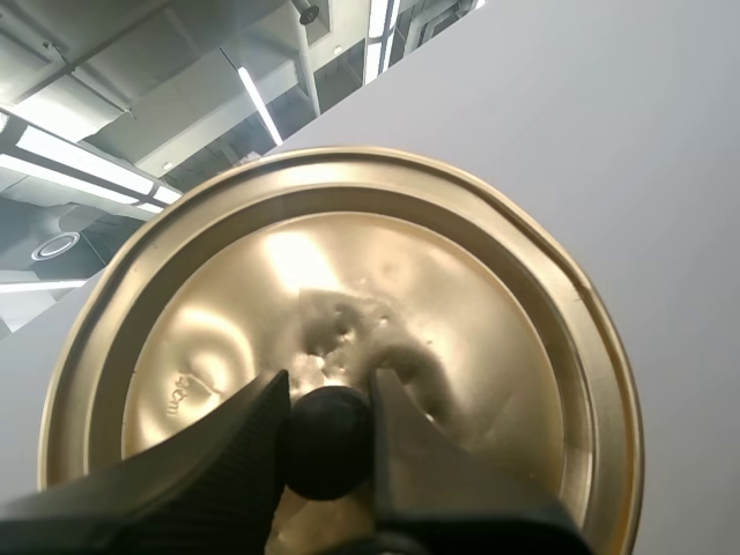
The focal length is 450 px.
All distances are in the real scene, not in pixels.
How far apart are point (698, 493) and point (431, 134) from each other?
42.6cm

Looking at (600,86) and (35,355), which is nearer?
(35,355)

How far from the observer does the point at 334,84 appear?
91.34 inches

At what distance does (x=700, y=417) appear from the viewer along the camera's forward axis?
426 millimetres

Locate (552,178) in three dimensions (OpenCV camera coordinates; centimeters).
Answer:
(15.2, -8.4, 39.1)

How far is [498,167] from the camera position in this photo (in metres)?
0.383

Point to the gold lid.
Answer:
[486,288]

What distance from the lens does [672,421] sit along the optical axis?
424 millimetres

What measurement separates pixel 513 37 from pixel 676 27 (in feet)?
0.493

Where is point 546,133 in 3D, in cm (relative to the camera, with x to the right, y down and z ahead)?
(14.6, -12.2, 38.7)

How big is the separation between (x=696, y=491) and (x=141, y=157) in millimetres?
1993

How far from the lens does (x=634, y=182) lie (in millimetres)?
400

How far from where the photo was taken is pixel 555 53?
15.33 inches

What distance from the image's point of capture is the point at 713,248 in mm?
419

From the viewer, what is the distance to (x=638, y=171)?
0.400 meters

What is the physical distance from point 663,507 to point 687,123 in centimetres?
36.2

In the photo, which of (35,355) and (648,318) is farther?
(648,318)
